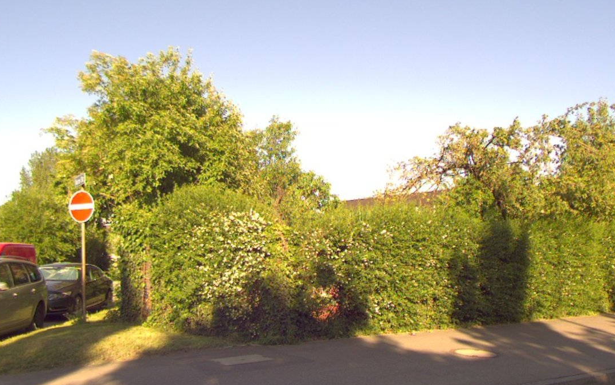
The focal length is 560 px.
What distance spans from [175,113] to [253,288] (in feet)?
17.4

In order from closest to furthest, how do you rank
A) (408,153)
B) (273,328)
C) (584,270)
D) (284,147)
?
(273,328) < (408,153) < (584,270) < (284,147)

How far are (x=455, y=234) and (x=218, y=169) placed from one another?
219 inches

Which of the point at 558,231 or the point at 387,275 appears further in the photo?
the point at 558,231

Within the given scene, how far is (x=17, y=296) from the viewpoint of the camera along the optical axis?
9916 mm

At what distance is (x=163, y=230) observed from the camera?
9534mm

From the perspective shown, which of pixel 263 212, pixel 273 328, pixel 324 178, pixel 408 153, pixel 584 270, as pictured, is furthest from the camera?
pixel 324 178

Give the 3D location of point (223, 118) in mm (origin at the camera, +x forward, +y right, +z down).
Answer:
(13625, -2046, -1703)

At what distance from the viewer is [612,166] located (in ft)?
43.9

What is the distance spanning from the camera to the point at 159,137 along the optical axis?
1240cm

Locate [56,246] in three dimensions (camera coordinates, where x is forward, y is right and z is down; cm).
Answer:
(3659, -1691, 348)

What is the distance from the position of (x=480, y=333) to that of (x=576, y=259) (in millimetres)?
4838

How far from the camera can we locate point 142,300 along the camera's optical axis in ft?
36.2

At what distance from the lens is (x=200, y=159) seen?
13226 mm

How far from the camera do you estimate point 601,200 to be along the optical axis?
12513 mm

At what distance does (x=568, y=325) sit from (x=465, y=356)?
4.32 m

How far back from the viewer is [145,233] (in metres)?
9.65

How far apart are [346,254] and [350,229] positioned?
0.40m

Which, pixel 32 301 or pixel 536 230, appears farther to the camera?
pixel 536 230

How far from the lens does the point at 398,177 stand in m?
11.9

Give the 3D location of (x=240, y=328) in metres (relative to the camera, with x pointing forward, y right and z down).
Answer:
(9.14, -1.12, 2.16)

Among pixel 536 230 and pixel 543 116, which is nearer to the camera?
pixel 536 230

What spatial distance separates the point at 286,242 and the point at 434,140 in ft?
13.3
